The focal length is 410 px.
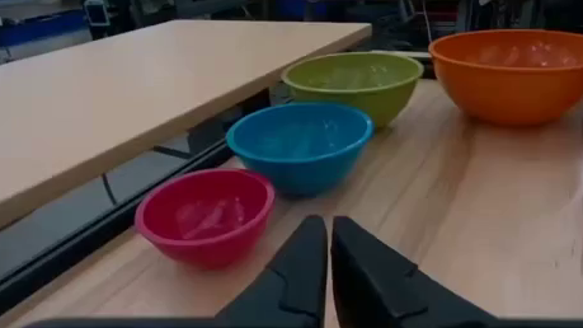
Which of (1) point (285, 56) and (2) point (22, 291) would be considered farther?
(1) point (285, 56)

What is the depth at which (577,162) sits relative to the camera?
1.484 ft

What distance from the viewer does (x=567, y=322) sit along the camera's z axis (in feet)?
0.117

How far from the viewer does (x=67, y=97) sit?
0.723 meters

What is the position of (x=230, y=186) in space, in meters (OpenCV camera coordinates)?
(-0.058, 0.021, 0.392)

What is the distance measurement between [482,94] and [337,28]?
2.251ft

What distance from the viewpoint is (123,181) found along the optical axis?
0.515 meters

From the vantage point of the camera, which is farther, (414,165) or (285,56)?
(285,56)

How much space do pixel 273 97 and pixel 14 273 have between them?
0.586 metres

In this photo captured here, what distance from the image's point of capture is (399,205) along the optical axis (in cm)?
41.1

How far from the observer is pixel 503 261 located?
1.069 ft

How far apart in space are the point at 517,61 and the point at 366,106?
283mm

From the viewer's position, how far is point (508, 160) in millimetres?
468

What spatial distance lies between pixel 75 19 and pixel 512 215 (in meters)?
4.602

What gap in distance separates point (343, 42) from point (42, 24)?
3.855m

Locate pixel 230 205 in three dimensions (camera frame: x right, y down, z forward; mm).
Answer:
(-58, 39, 391)

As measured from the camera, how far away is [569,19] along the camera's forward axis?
23.22 inches

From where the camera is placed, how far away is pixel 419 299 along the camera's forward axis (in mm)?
63

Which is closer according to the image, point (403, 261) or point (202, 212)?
point (403, 261)

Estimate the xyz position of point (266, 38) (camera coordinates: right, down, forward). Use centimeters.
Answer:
(-6.4, -31.9, 105.3)

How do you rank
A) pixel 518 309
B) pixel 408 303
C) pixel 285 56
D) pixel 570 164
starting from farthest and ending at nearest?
pixel 285 56 → pixel 570 164 → pixel 518 309 → pixel 408 303

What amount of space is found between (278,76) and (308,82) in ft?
0.665

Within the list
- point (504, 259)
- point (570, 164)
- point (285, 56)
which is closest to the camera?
point (504, 259)
